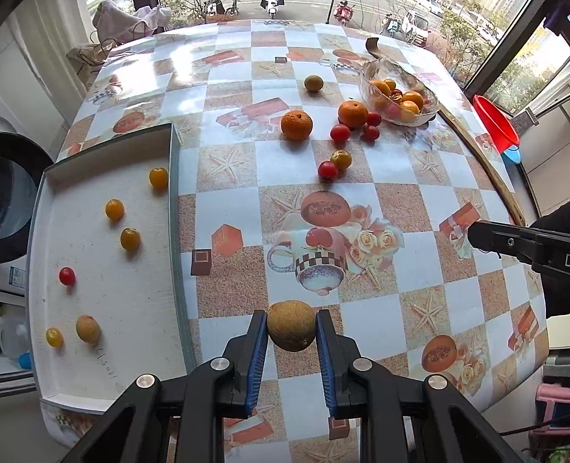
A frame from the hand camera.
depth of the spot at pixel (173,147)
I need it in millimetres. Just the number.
239

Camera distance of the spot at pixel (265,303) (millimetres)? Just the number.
219

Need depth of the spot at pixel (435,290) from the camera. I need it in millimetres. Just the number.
235

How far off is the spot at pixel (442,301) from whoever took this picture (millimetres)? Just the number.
231

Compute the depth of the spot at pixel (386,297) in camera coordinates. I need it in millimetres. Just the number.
228

